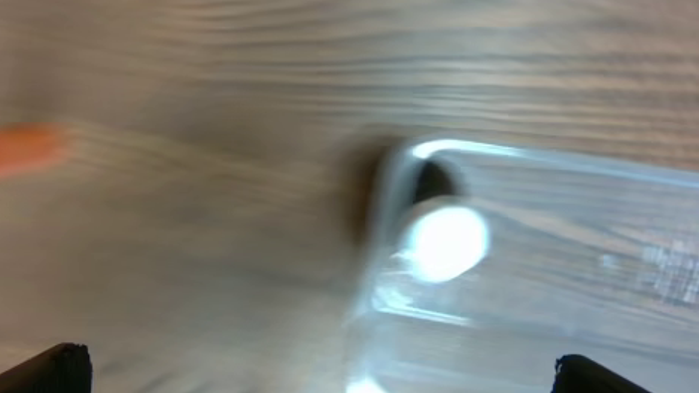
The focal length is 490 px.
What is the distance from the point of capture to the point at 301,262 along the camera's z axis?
12.36 inches

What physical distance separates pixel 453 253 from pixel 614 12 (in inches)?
7.71

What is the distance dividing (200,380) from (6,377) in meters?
0.280

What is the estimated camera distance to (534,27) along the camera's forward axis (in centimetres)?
28.9

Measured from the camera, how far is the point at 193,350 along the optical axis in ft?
1.065

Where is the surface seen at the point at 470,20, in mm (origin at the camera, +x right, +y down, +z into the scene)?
(70, -103, 287)

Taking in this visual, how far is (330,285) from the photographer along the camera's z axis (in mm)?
317

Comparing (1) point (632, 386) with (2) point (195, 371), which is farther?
(2) point (195, 371)

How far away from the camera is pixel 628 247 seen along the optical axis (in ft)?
1.036

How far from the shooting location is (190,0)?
0.923ft

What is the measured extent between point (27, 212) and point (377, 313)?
24.0cm

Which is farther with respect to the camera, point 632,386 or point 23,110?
point 23,110

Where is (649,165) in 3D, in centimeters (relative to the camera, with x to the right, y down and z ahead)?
(18.3, -1.9, 30.6)

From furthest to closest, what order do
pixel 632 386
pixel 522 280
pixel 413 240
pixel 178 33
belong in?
pixel 522 280, pixel 178 33, pixel 413 240, pixel 632 386

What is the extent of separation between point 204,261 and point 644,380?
0.305 m

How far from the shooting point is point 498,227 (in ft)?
1.022

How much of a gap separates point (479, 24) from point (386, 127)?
8.0cm

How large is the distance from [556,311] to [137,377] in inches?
11.33

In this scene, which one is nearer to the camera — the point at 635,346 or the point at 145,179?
the point at 145,179

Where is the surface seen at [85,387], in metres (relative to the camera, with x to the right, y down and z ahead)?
(-0.052, 0.038, 0.092)

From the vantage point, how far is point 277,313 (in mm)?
321

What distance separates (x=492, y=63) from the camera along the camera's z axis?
0.960ft

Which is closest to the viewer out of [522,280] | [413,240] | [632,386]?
[632,386]
